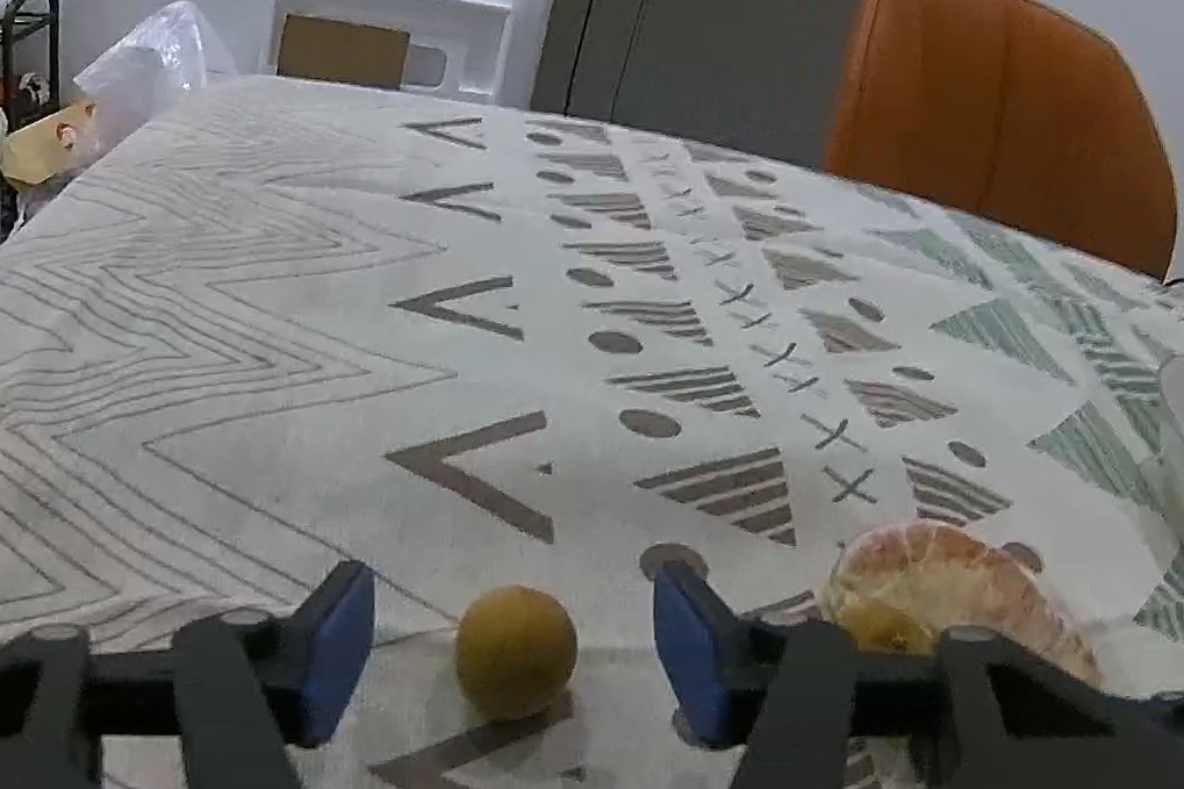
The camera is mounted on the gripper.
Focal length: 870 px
**Question:** What is the direct line distance between the patterned cloth at x=295, y=356 and the small brownish-yellow fruit at x=516, y=652, in cm? Number only.
**Answer:** 12.6

**Question:** Of the two, the patterned cloth at x=295, y=356 and the small brownish-yellow fruit at x=516, y=652, which is closest to the camera?
**Answer:** small brownish-yellow fruit

**Question:** I'd like to know the width of the small brownish-yellow fruit at x=516, y=652. [cm] Number only.
**Answer:** 2.4

**Question:** Depth of the orange chair at x=1004, y=112 from the viewer, in cm? Number only.
**Answer:** 74.1

